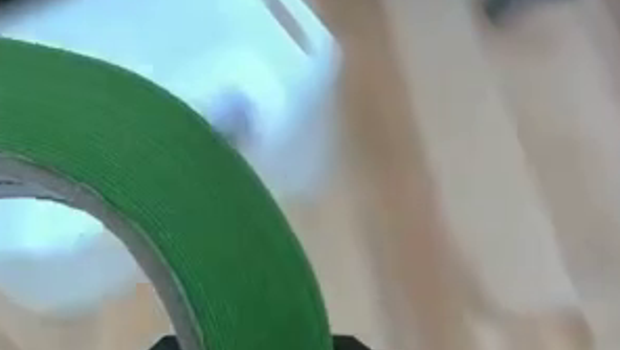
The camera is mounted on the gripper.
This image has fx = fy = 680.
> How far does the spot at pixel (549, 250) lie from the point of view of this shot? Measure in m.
0.320 meters.
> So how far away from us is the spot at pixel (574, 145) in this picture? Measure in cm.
35.2 centimeters.
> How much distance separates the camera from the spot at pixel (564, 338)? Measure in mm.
295 millimeters.
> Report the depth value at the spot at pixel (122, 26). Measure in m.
0.374 meters.
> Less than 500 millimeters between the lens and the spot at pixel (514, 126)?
Yes.
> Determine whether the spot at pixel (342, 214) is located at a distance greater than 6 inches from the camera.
Yes.
